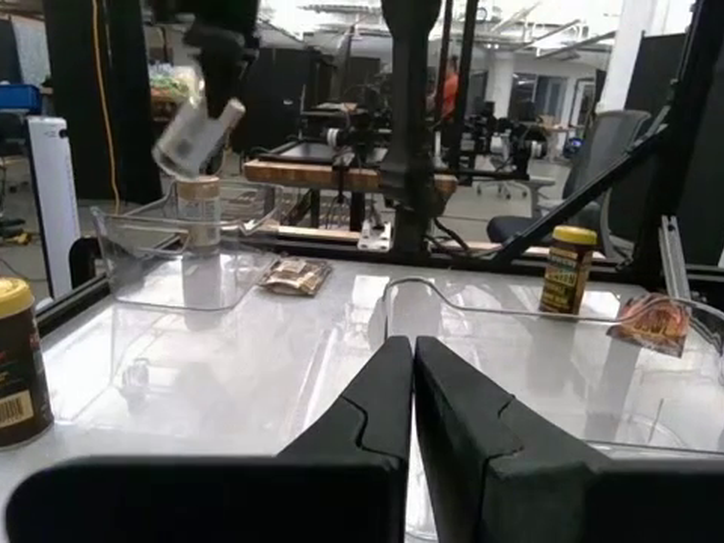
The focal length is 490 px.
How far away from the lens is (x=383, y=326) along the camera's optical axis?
0.549m

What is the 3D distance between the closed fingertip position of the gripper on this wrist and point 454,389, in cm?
3.3

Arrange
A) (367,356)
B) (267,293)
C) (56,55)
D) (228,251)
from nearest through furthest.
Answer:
1. (367,356)
2. (267,293)
3. (228,251)
4. (56,55)

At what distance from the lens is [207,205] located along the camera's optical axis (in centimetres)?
62.8

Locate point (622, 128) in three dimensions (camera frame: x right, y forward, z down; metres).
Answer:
(1.121, 2.076, -0.614)

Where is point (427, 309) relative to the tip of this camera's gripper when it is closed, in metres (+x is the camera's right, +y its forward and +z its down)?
(0.068, 0.490, 0.027)

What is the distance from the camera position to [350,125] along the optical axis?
1.733m

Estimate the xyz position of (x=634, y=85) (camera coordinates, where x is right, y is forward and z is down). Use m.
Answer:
(1.941, 3.431, -1.327)

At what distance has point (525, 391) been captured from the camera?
436 millimetres

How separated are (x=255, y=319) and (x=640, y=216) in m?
0.620

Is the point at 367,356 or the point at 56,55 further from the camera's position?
the point at 56,55

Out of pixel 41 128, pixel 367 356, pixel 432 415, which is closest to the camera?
pixel 432 415

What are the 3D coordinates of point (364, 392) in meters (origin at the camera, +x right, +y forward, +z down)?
(0.000, 0.075, 0.019)

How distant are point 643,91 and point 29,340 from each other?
3950 mm

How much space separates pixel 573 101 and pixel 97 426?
170.22 inches

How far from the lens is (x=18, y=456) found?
1.066ft

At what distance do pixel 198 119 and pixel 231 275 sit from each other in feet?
0.674

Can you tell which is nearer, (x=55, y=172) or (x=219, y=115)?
(x=219, y=115)

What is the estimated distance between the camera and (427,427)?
0.279 feet

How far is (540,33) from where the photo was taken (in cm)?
379.6

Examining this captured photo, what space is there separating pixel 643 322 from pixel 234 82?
547 mm

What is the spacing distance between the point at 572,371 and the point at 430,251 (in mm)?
331

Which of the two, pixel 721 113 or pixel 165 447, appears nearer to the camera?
pixel 165 447

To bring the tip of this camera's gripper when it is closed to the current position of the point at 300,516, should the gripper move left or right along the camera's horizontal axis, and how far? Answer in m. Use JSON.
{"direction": "left", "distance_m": 0.016}

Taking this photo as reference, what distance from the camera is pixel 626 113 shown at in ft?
6.878

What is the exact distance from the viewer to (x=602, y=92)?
3831mm

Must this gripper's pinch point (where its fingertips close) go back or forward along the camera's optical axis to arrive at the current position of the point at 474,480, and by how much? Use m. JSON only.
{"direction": "back", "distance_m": 0.046}
